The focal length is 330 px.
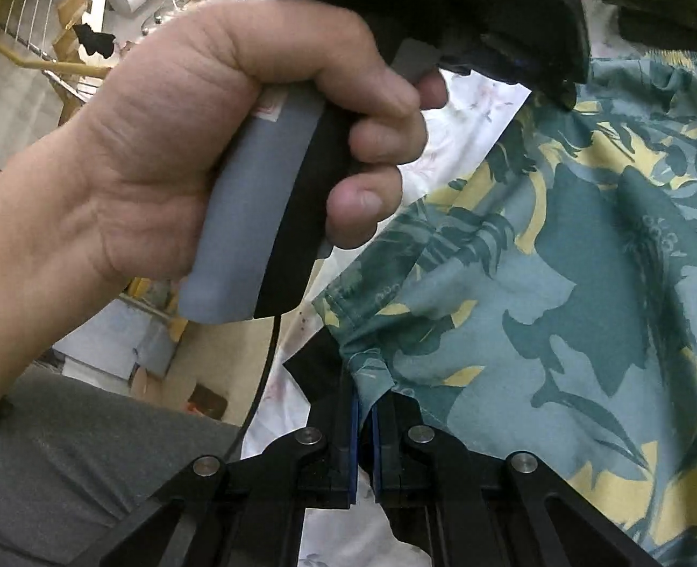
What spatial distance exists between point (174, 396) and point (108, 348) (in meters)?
0.569

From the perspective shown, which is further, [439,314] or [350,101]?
[439,314]

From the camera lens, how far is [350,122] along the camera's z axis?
9.0 cm

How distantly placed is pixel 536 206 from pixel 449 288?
0.062m

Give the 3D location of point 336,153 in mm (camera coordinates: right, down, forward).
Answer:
(-4, -38, 92)

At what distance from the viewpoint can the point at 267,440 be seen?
0.221m

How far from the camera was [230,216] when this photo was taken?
82mm

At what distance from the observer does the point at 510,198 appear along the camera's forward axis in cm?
15.2

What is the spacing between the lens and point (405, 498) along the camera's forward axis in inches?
2.48

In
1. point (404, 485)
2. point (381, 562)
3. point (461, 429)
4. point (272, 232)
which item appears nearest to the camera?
point (404, 485)

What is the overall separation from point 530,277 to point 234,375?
3.885ft

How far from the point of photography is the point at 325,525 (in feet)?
0.579

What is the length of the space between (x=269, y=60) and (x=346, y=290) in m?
0.135

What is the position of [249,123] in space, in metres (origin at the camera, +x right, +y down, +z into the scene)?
(-0.026, -0.041, 0.076)

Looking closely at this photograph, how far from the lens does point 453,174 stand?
244 mm

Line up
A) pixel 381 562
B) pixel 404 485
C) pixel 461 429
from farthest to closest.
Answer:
1. pixel 381 562
2. pixel 461 429
3. pixel 404 485

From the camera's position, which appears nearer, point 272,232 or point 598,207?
point 272,232

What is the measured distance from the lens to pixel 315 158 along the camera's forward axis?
8.8 centimetres

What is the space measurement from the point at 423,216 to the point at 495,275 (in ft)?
0.187

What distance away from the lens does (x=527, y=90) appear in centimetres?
23.2

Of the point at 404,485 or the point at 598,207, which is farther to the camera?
the point at 598,207

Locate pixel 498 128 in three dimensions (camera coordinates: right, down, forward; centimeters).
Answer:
(12.5, -13.2, 23.8)

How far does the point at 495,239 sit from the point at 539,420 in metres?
0.086
